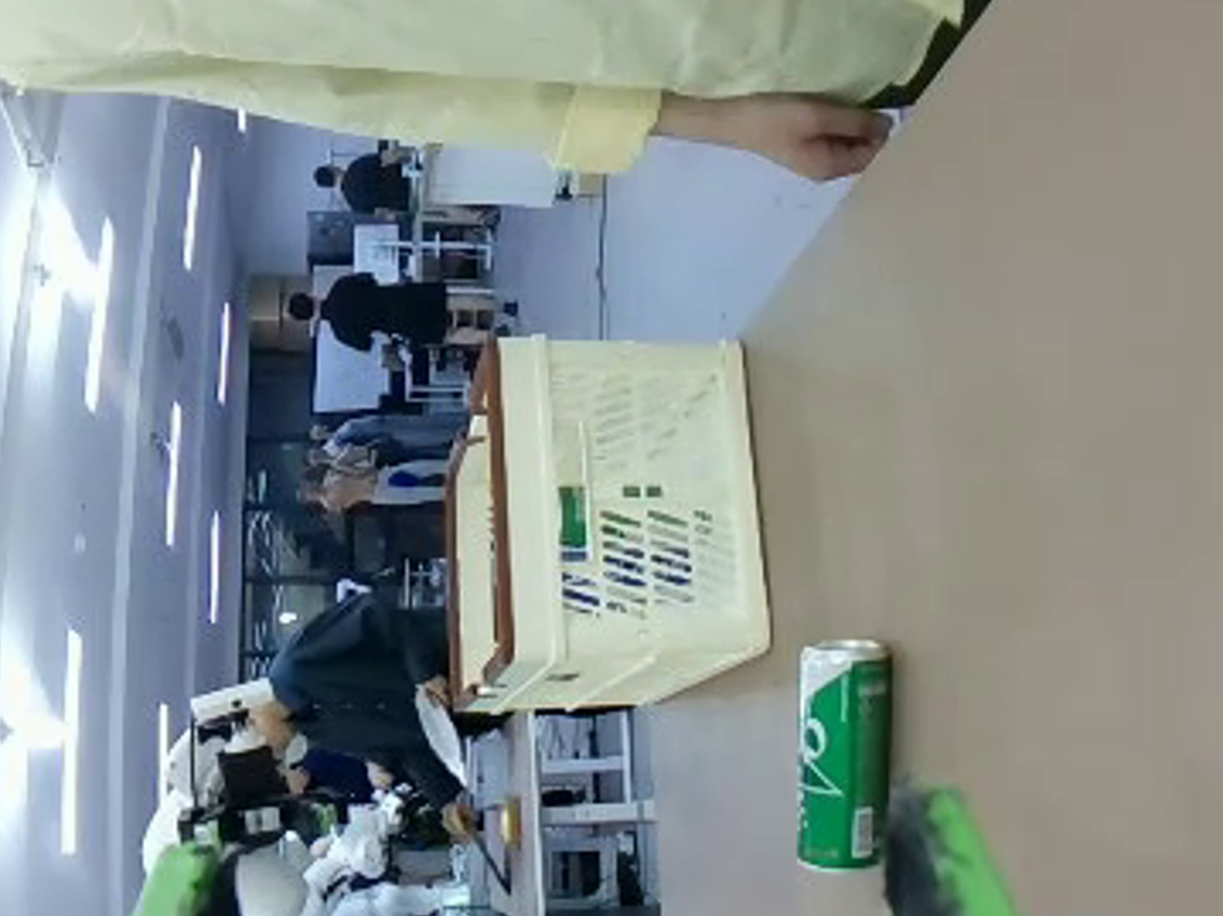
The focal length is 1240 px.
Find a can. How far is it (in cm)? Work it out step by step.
Pixel: (843, 750)
Opposite edges: (798, 755), (890, 755)
Apparent span = 890 − 798 = 92 px
Physical span ≈ 5.1 cm
Depth = focal length × physical span / apparent span = 1240 × 5.1 / 92 = 68.7 cm
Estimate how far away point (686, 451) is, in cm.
85.3
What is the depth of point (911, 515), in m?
0.639
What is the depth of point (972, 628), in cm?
57.6
